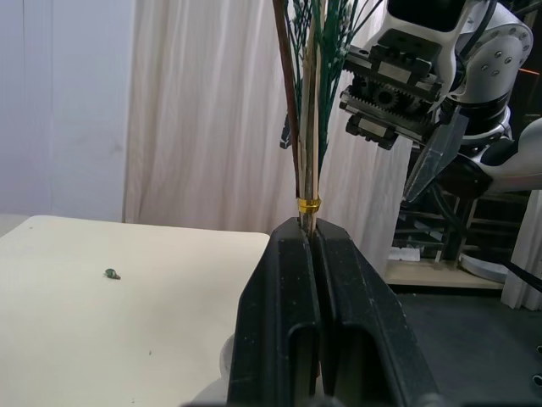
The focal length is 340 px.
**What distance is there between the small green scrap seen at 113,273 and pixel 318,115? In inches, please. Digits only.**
18

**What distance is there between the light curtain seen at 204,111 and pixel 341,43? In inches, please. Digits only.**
41

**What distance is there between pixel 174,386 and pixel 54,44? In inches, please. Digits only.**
40

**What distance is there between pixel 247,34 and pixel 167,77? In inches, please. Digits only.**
11

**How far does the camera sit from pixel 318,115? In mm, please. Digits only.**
80

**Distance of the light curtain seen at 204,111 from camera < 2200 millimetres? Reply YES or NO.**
YES

